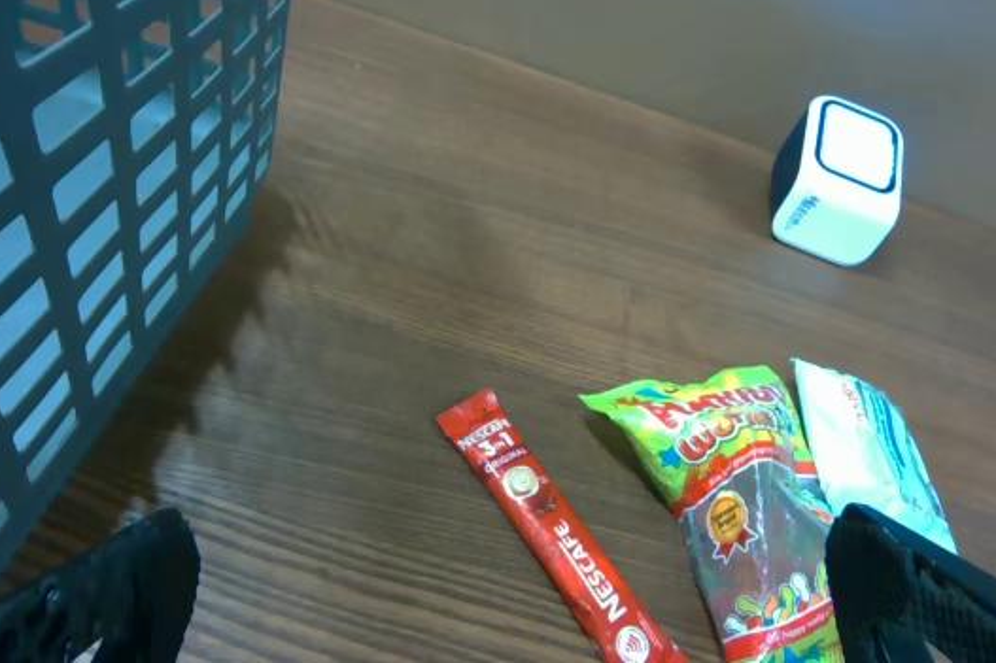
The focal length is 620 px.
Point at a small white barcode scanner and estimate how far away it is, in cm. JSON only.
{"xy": [840, 163], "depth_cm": 49.6}
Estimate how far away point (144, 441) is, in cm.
27.2
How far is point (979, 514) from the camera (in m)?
0.377
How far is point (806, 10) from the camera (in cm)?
54.4
